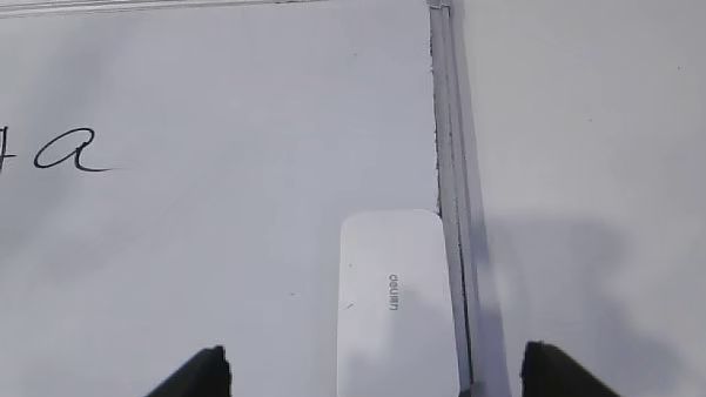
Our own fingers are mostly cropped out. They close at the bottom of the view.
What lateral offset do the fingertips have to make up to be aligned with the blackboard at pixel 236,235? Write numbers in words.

Nine centimetres left

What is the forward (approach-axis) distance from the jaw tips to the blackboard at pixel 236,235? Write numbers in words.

Twenty-six centimetres

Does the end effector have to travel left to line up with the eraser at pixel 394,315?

No

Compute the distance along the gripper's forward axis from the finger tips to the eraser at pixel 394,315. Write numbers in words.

Seventeen centimetres

